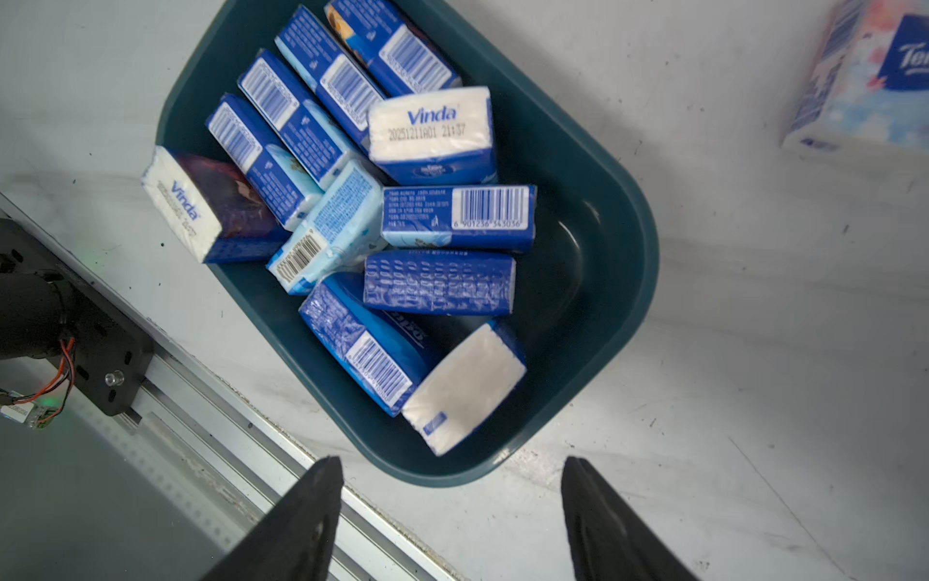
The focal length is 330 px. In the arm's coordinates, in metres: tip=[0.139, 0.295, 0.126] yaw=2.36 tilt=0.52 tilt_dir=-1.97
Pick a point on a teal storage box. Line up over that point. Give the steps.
Teal storage box: at (588, 269)
Spot straight below the gripper: (475, 424)
Gap right in the picture ≈ 0.057 m
Gap up in the picture ≈ 0.065 m
Picture right, in the arm's axes = (cos(yaw), sin(yaw)) = (cos(2.36), sin(2.36)) = (-0.710, 0.704)
Picture up, in the arm's axes = (-sin(yaw), cos(yaw)) = (-0.704, -0.710)
Move = gap right × picture right + gap up × picture up = 0.057 × (-0.710, 0.704) + 0.065 × (-0.704, -0.710) = (-0.086, -0.006) m
Target = tip + move = (0.139, 0.295) + (-0.086, -0.006) = (0.053, 0.289) m
Distance to move = √((-0.086)² + (-0.006)²) = 0.086 m
Lined up already (within 0.02 m)? 0.086 ≥ 0.02, so no
